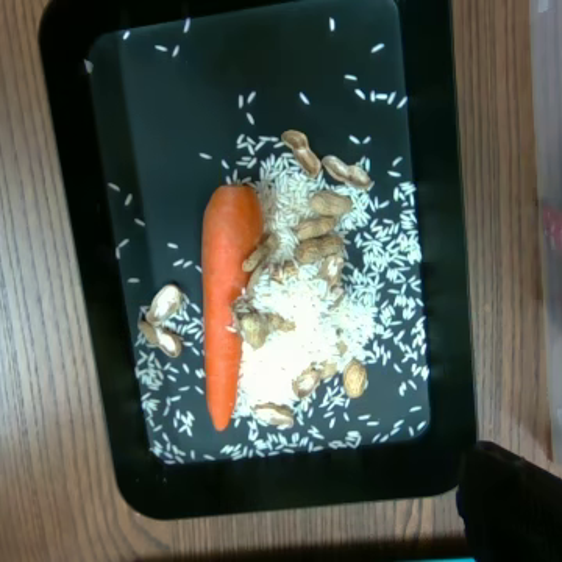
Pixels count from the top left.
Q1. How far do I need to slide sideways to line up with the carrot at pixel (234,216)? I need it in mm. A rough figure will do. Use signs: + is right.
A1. 8

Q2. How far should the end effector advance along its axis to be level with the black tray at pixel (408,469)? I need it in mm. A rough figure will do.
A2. 147

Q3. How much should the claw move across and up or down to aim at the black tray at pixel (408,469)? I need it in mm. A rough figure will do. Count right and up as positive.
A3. (110, -155)

